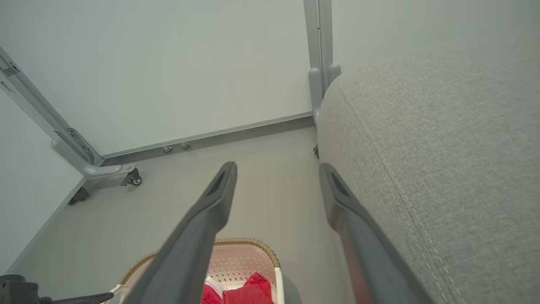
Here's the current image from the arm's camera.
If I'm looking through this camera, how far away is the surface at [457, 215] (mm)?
140 mm.
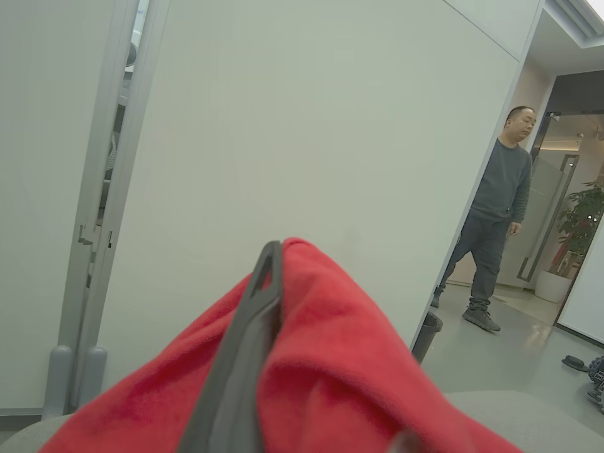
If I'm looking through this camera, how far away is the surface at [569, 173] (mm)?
3565 mm.
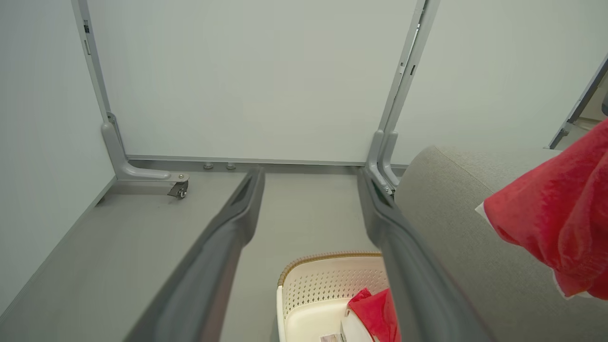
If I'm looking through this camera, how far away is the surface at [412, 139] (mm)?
995 mm.
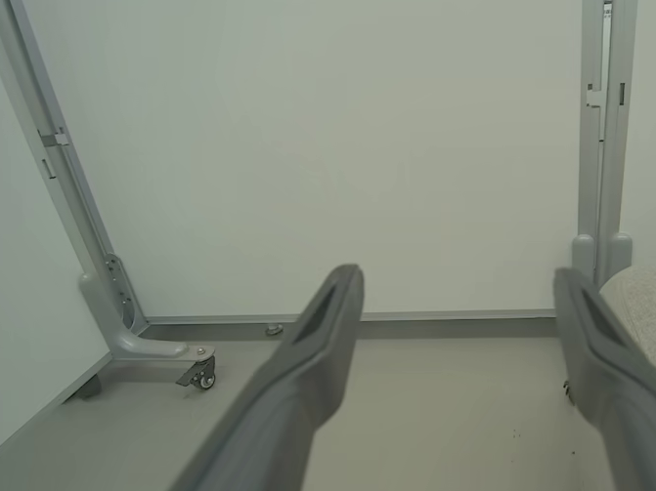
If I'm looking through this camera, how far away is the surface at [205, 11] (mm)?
845 mm.
